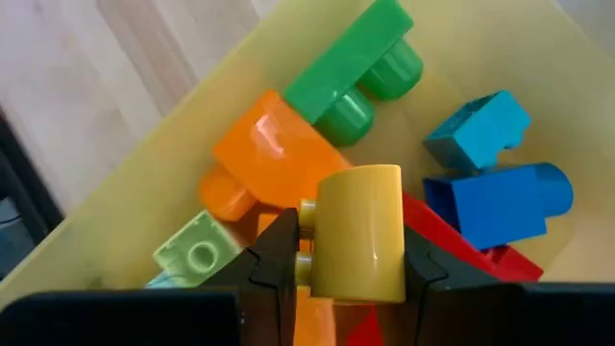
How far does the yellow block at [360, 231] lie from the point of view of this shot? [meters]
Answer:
0.072 m.
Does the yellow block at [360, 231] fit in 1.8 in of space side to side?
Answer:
Yes.
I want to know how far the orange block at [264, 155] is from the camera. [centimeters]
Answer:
12.9 cm.
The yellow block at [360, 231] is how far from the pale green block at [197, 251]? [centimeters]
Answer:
9.3 cm.
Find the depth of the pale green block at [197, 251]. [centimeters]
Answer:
13.9 cm.
